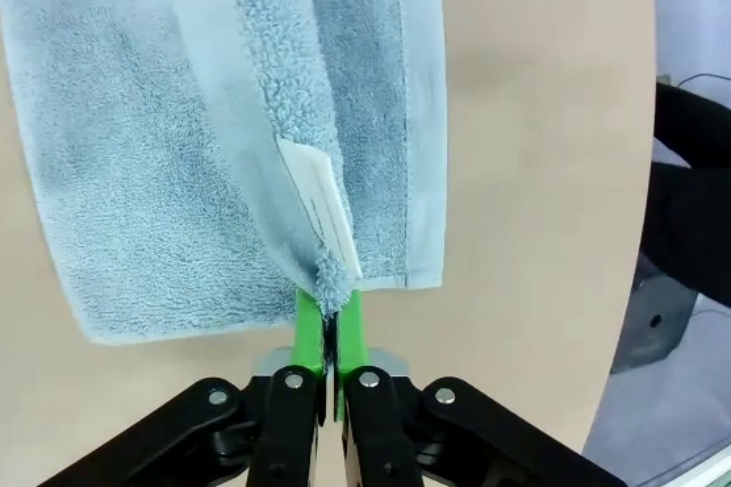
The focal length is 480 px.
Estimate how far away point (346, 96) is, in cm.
17.9
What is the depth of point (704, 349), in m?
1.494
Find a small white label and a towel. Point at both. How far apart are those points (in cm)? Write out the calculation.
Small white label: at (308, 165), depth ≈ 12.9 cm
Towel: at (174, 215), depth ≈ 19.3 cm
Gap in the image plane ≈ 5.8 cm
Depth gap = 19.3 - 12.9 = 6.4 cm
Straight-line distance = √(gap in the image plane² + depth gap²) = √(5.8² + 6.4²) = 8.6 cm
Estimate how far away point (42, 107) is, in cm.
17.4
